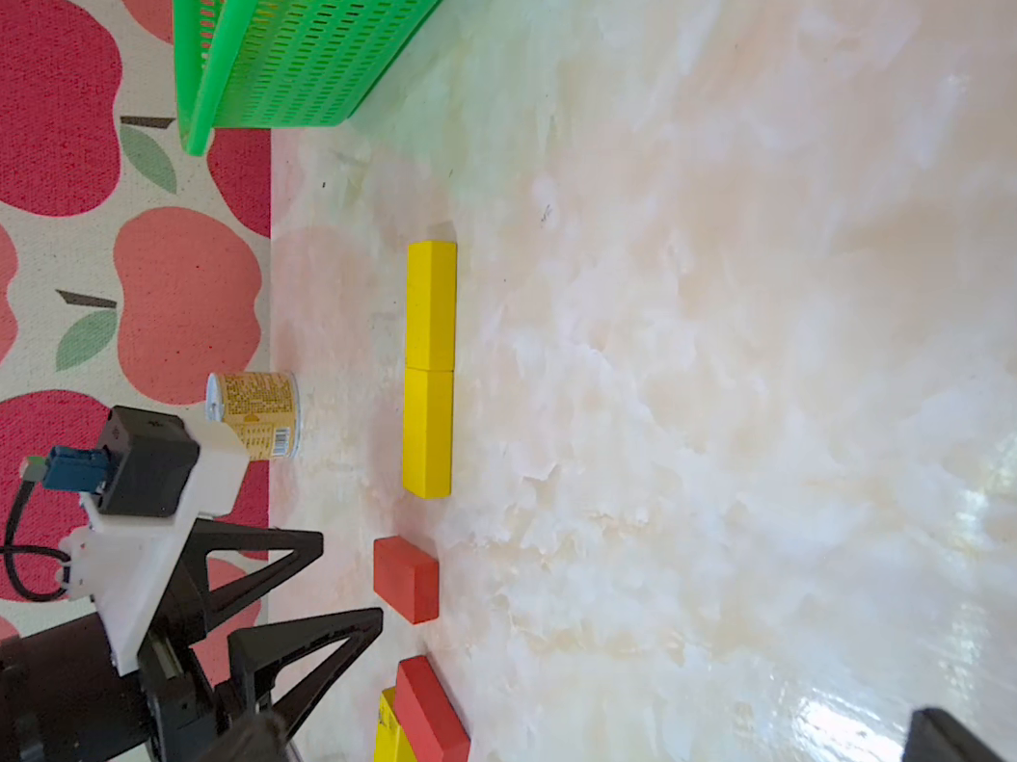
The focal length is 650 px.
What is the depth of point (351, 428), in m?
0.466
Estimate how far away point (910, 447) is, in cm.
14.6
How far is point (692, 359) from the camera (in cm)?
19.9
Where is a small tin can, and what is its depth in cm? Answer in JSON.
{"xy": [254, 413], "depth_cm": 55.7}
